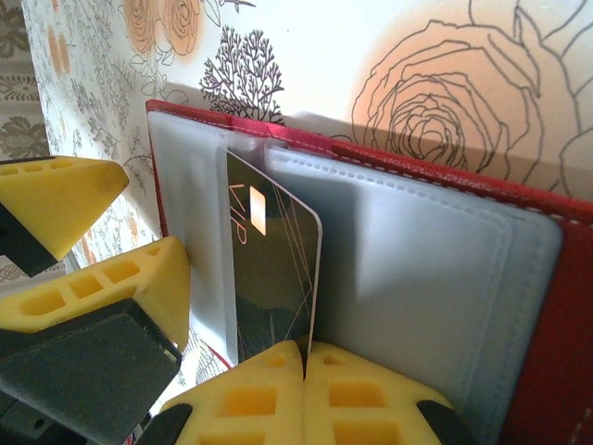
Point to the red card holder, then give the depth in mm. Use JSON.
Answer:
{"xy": [574, 306], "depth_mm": 50}

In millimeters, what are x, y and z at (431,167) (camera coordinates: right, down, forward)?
(23, -10, 64)

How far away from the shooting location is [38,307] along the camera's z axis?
0.104 m

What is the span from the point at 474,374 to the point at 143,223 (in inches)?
7.66

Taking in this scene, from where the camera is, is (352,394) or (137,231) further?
(137,231)

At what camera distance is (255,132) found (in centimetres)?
10.0

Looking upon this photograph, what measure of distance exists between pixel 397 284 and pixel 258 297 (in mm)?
50

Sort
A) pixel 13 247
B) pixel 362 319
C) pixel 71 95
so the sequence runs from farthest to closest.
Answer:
pixel 71 95
pixel 13 247
pixel 362 319

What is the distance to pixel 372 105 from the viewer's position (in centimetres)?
7.3

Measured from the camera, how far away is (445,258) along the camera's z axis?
0.062 metres

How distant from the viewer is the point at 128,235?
24.5 cm

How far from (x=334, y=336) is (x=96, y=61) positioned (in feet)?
0.723

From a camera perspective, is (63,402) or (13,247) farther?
(13,247)

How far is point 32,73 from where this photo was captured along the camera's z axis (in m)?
0.475

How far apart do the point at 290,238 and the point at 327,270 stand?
12mm

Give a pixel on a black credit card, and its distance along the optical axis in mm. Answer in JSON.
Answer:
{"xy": [269, 269], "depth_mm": 99}

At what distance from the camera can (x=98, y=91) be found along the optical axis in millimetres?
226

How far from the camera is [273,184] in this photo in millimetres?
88

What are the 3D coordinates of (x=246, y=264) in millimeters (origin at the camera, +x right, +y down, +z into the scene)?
(-16, 13, 109)
